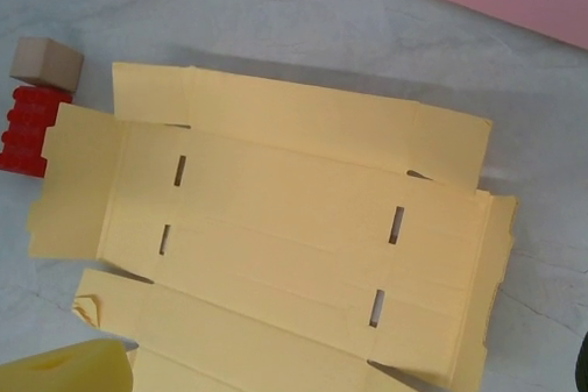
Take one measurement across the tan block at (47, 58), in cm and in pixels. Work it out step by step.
True size ~ 3.3 cm
Edges: (41, 85), (53, 39)
Apparent size = sqrt((53 - 41)**2 + (85 - 39)**2) = 48 px
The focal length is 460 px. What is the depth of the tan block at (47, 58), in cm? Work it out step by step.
Distance = focal length * true size / apparent size = 460 * 3.3 / 48 = 31.6 cm
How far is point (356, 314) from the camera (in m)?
0.243
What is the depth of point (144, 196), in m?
0.296
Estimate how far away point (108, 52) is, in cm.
33.5
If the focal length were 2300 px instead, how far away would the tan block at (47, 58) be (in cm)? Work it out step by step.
Distance = focal length * true size / apparent size = 2300 * 3.3 / 48 = 158.1 cm
